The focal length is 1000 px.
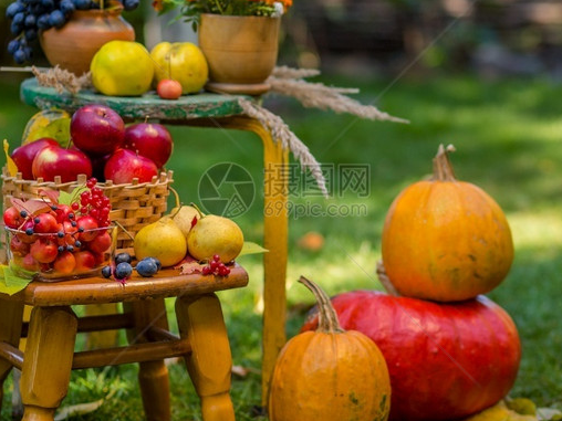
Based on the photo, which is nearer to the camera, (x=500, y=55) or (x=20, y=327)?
(x=20, y=327)

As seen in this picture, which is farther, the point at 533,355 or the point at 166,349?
the point at 533,355

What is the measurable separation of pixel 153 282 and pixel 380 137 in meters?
4.47

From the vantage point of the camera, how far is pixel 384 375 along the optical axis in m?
2.62

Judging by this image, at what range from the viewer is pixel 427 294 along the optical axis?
282 centimetres

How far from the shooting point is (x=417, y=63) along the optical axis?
911 centimetres

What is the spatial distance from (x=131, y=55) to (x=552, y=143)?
172 inches

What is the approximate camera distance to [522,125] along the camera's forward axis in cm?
684

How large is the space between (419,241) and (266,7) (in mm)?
774

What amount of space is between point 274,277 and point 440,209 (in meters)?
0.50

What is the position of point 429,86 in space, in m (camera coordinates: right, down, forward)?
(1.21, -1.01, 8.16)

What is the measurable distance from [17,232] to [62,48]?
749 mm

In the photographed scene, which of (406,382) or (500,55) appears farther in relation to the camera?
(500,55)

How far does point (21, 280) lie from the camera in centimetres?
225

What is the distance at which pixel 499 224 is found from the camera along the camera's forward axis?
9.17ft

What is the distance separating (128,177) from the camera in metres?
2.41

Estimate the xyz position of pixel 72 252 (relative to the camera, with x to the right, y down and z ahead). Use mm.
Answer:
(-466, 94, 2242)

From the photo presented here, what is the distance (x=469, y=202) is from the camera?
2780 millimetres

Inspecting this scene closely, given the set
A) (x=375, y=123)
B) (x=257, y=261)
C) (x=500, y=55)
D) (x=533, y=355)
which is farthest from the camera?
(x=500, y=55)

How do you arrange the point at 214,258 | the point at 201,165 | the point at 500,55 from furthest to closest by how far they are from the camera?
the point at 500,55
the point at 201,165
the point at 214,258

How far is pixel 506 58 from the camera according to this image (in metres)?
9.04

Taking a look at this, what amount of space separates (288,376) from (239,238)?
1.36 ft

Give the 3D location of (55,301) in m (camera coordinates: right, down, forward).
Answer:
(-0.50, 0.20, 2.22)
